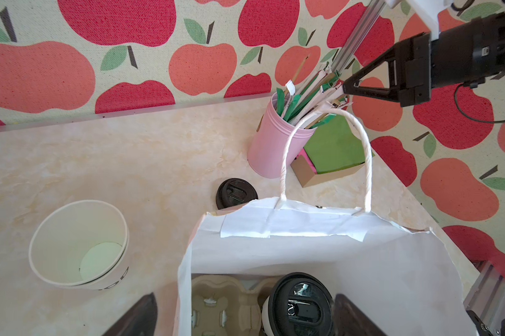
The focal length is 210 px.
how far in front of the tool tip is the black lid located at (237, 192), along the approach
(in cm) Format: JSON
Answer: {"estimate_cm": 32.1}
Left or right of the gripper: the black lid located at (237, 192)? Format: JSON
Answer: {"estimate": "left"}
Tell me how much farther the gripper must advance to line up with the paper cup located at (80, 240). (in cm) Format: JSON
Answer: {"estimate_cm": 16.2}
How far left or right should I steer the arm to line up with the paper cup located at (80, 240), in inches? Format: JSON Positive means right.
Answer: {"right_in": -8.8}
